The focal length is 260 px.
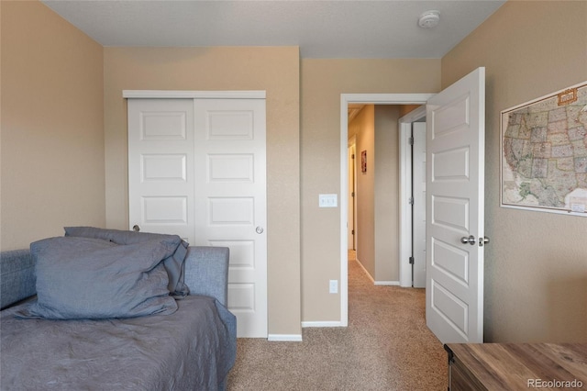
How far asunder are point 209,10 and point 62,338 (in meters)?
1.97

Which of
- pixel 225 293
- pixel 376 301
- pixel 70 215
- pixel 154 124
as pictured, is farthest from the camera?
pixel 376 301

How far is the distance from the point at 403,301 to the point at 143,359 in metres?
2.81

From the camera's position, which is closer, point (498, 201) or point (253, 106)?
point (498, 201)

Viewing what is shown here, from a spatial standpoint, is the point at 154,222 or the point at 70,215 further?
the point at 154,222

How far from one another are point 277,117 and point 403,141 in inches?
75.7

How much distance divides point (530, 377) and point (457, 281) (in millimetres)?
1244

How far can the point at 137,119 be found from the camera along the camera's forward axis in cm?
231

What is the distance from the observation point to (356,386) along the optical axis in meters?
1.69

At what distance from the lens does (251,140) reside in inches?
90.0

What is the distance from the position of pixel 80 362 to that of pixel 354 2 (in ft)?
7.47

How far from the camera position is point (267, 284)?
227 centimetres

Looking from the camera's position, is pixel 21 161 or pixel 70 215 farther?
pixel 70 215

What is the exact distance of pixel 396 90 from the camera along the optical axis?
2459mm

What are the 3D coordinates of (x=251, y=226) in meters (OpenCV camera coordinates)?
(-0.37, 0.27, 2.31)

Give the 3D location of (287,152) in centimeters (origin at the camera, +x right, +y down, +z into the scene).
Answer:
(-5, -36, 223)

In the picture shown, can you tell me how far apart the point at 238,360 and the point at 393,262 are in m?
2.36

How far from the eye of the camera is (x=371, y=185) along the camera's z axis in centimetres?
368

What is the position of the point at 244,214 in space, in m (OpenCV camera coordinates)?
(-0.43, 0.16, 2.30)

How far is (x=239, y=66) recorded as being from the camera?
2.25 metres

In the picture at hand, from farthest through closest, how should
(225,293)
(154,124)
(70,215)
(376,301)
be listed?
1. (376,301)
2. (154,124)
3. (70,215)
4. (225,293)

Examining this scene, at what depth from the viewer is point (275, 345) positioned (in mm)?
2166

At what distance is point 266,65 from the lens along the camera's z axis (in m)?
2.23
